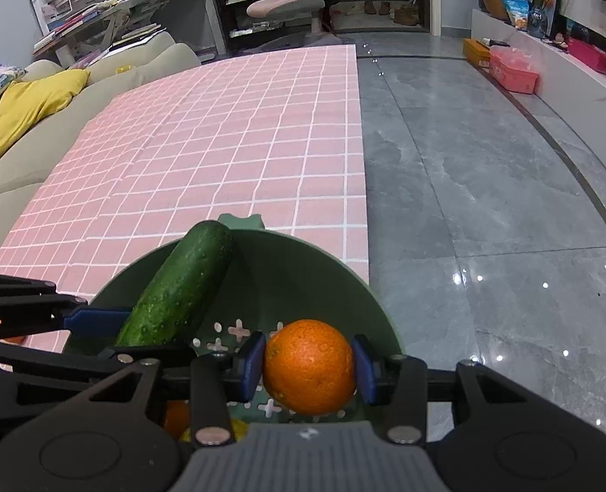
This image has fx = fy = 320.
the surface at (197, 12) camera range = 1988 mm
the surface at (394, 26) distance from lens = 2378 mm
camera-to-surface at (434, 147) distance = 1032 mm
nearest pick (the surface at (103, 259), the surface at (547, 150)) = The surface at (103, 259)
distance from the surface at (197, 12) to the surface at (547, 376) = 2923 mm
